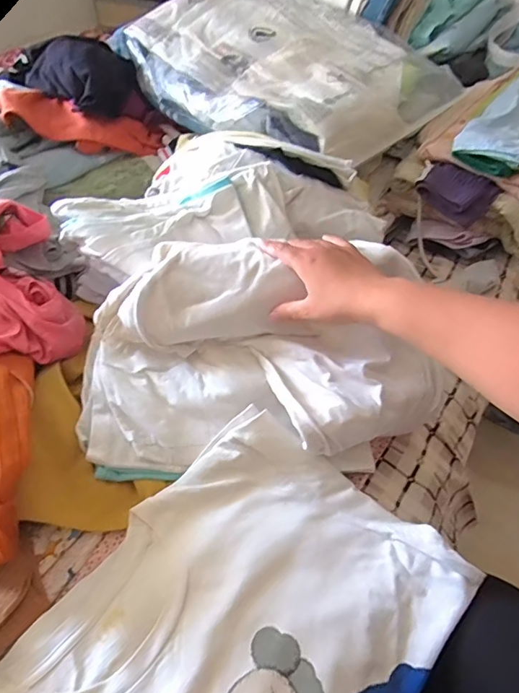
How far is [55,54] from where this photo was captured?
0.858m

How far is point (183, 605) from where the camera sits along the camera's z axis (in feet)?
1.374

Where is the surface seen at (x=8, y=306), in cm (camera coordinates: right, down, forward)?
(-28.4, -4.5, 52.8)

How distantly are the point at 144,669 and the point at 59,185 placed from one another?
0.756 meters

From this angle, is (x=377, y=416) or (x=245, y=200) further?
(x=245, y=200)

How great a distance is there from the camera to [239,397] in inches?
20.47

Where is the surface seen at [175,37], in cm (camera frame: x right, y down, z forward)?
(-15.5, -56.9, 87.8)

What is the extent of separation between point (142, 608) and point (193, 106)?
0.739 meters

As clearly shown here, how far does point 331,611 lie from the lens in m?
0.431

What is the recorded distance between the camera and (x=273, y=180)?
60.2 cm

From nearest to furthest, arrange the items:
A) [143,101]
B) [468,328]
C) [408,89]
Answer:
[468,328] < [408,89] < [143,101]

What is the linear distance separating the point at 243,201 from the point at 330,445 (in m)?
0.324

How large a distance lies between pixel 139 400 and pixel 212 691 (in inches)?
10.85

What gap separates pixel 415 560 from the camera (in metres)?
0.461

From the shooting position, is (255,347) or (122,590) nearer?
(122,590)

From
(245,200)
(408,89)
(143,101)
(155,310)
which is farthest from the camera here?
(143,101)

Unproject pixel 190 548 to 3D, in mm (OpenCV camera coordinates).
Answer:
(-67, 195, 449)

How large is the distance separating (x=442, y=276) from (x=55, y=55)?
2.587 ft

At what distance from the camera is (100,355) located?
0.530 meters

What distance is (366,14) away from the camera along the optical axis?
87.6 cm

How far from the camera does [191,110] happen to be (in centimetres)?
80.0

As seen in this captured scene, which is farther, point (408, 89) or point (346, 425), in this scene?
point (408, 89)

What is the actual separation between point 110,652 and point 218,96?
2.532ft
